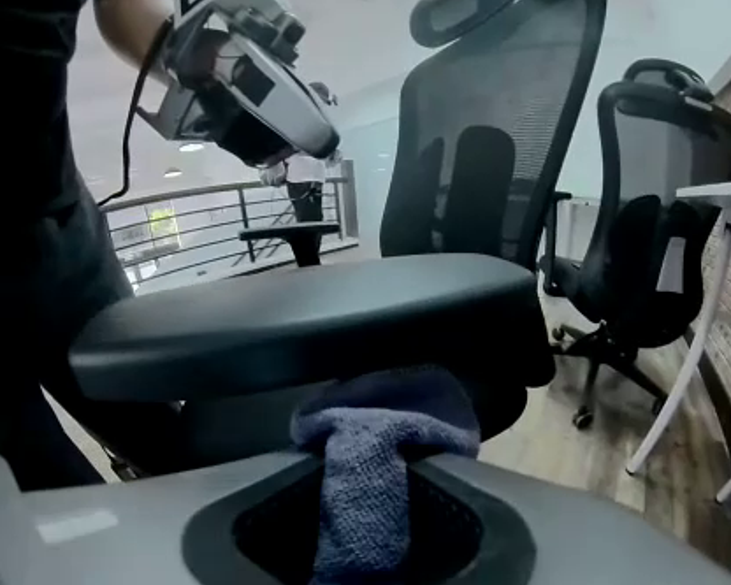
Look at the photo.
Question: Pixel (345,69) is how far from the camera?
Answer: Approx. 3102 mm.

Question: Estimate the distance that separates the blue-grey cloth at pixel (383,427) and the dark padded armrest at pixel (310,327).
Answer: Approx. 42 mm.

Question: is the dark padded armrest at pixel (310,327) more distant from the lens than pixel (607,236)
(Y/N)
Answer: N.

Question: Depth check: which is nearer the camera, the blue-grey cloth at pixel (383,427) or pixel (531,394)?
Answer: The blue-grey cloth at pixel (383,427).

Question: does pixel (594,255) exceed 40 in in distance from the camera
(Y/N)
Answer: N.

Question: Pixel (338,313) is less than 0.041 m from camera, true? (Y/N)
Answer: N.

